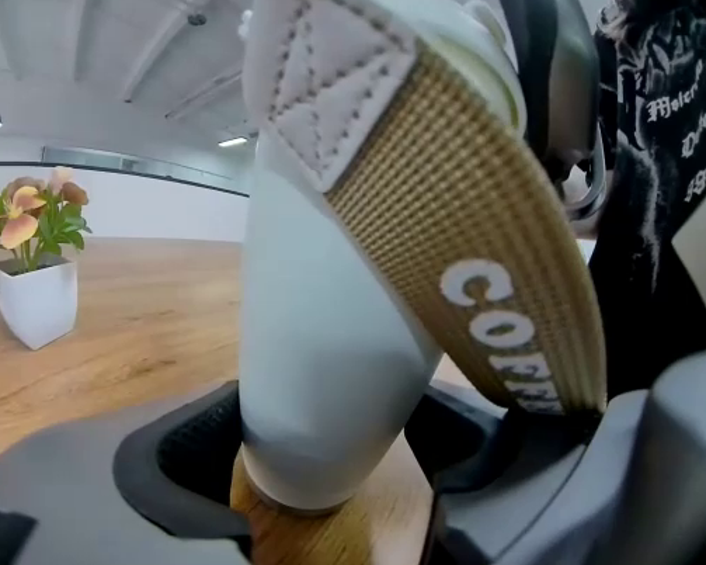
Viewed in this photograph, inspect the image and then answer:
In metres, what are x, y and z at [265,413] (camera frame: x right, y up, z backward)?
(-0.039, -0.062, -0.084)

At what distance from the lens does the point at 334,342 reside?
0.231 ft

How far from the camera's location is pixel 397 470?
0.11 metres

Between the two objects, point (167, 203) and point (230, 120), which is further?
point (230, 120)

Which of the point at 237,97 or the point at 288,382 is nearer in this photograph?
the point at 288,382

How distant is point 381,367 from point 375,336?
0.01 meters

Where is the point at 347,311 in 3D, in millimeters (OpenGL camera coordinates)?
(-2, -9, -68)

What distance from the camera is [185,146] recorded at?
3.33 meters

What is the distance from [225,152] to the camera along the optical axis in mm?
3701

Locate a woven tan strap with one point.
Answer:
(493, 246)

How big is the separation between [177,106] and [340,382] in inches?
230.46

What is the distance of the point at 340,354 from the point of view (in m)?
0.07

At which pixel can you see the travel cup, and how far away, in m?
[323, 332], 0.070 m

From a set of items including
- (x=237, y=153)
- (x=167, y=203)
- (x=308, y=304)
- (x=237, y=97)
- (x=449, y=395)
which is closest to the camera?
(x=308, y=304)

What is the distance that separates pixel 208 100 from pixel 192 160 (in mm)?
1366

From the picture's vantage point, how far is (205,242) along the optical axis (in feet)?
2.44

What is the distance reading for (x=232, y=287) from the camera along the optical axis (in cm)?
34.1

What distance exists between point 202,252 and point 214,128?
4.86 meters

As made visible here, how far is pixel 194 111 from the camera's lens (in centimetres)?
300.7
